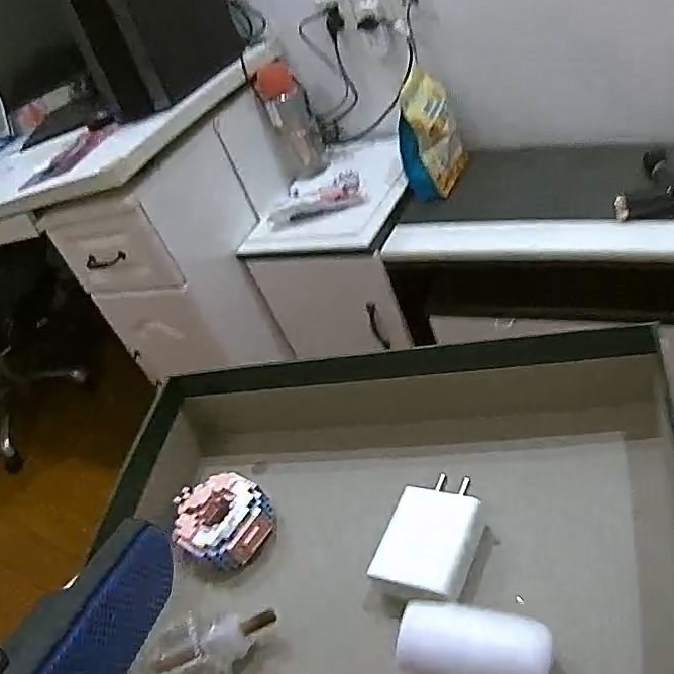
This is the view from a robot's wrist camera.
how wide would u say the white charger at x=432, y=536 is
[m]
0.043 m
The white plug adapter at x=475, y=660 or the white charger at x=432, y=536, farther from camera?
The white charger
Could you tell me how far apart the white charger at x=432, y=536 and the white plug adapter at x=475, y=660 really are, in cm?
7.9 cm
